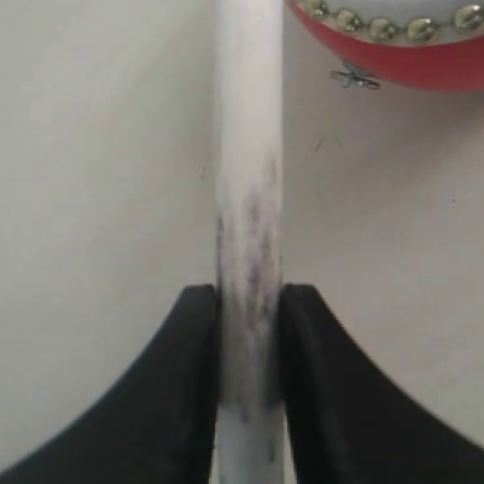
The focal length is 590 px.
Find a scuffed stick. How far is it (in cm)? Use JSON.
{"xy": [248, 89], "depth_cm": 10.5}
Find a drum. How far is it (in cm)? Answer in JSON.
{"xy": [462, 58], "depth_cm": 18.1}
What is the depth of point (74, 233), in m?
0.38
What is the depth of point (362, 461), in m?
0.06
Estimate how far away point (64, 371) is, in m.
0.39
